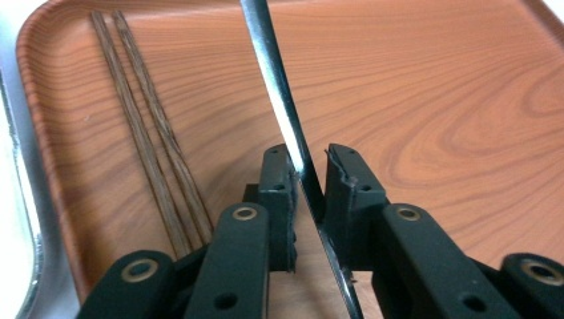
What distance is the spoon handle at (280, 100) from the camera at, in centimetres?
7.9 centimetres
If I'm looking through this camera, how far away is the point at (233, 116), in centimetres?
12.9 centimetres
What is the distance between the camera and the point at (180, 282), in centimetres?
6.2 centimetres
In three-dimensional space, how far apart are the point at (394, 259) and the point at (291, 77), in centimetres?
10.8 centimetres
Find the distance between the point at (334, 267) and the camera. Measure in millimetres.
87 millimetres
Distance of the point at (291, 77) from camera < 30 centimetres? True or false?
true
